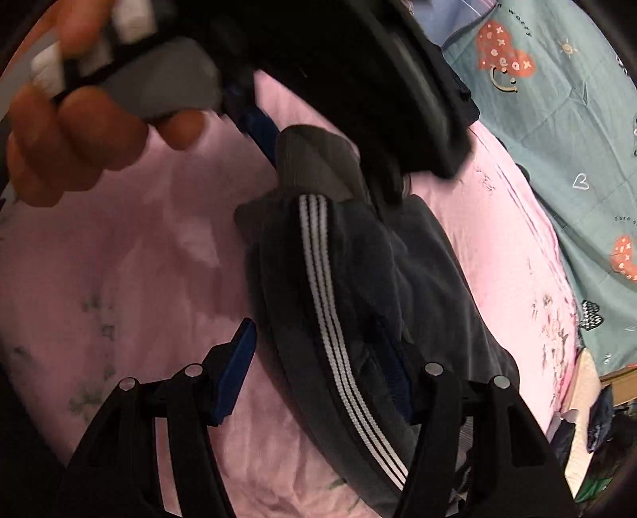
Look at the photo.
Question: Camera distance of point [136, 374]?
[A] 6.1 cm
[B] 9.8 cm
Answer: [B]

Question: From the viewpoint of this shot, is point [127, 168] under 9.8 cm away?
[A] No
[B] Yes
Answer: [A]

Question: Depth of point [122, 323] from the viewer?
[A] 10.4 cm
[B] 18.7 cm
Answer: [A]

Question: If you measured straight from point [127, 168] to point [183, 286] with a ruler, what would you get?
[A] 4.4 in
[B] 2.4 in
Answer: [A]

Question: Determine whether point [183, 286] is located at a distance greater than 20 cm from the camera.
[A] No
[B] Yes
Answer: [A]

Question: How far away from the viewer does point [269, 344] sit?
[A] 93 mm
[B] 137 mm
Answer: [B]

